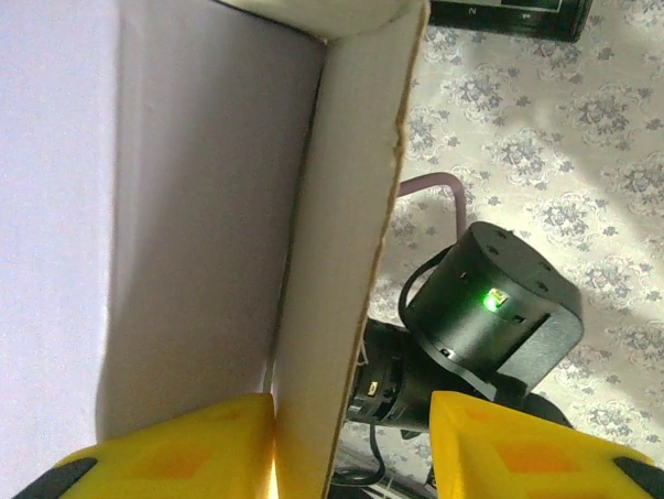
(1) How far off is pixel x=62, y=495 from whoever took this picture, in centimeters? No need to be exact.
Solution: I'd estimate 6 cm.
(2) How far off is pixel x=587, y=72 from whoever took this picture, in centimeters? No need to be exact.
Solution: I'd estimate 44 cm.
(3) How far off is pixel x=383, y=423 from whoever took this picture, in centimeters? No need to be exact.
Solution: I'd estimate 23 cm.
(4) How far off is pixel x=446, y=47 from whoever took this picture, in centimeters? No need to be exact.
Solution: I'd estimate 49 cm.
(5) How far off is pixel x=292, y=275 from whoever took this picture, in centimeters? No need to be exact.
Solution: I'd estimate 8 cm.
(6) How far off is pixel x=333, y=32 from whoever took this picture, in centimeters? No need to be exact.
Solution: I'd estimate 7 cm.
